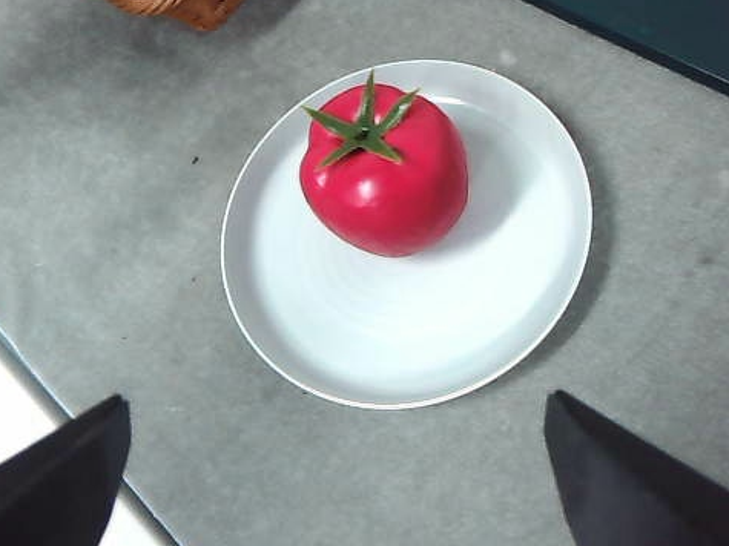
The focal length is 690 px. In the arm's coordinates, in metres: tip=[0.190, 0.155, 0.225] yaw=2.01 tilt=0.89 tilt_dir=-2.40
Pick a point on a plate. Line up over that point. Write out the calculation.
Plate: at (448, 328)
Going straight down, the gripper lands at: (498, 521)
Error right in the image ≈ -0.015 m
Error up in the image ≈ 0.084 m
Image right, in the arm's axes = (cos(yaw), sin(yaw)) = (cos(2.01), sin(2.01)) = (-0.425, 0.905)
Image up, in the arm's axes = (-sin(yaw), cos(yaw)) = (-0.905, -0.425)
Move = error right · image right + error up · image up = -0.015 · (-0.425, 0.905) + 0.084 · (-0.905, -0.425) = (-0.070, -0.049) m
Goal = tip + move = (0.190, 0.155) + (-0.070, -0.049) = (0.120, 0.106) m
Distance to move = √((-0.070)² + (-0.049)²) = 0.085 m
Lined up already (within 0.02 m)? 0.085 ≥ 0.02, so no
